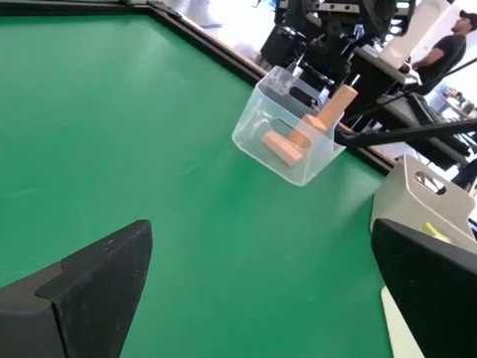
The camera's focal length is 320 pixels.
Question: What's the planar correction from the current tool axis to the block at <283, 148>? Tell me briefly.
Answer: It's 57 mm to the right and 46 mm down.

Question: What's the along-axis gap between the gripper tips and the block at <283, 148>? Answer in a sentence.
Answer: The approach-axis offset between the TCP and the block at <283, 148> is 308 mm.

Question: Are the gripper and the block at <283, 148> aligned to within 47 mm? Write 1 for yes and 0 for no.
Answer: 0

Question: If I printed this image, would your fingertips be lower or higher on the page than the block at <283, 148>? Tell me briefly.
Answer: The fingertips are lower in the image.

